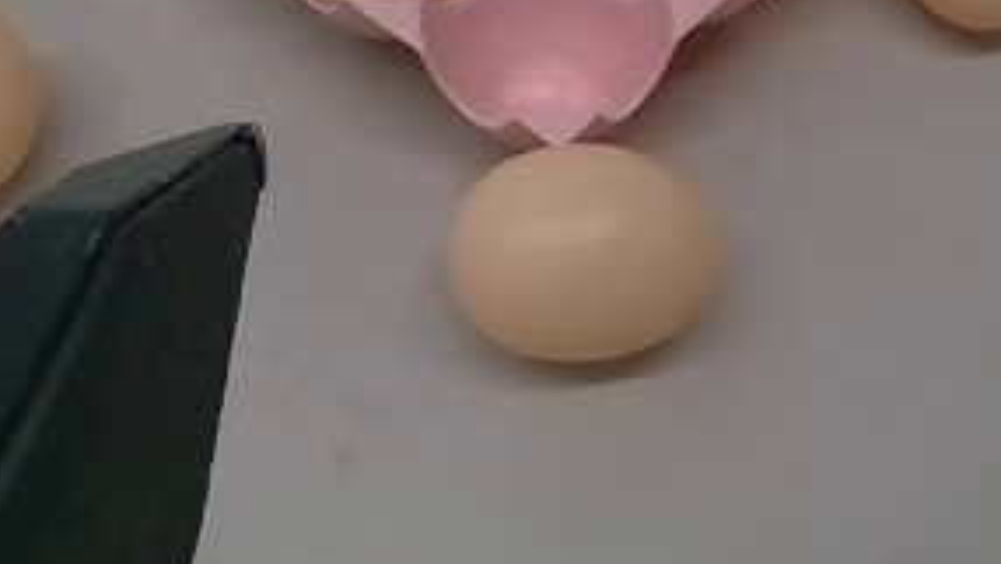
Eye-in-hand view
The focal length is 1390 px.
The camera sees the eggs at x=579, y=246 at a depth of 22.4 centimetres.
To grasp the eggs at x=579, y=246, the gripper must open about 4.9 centimetres.
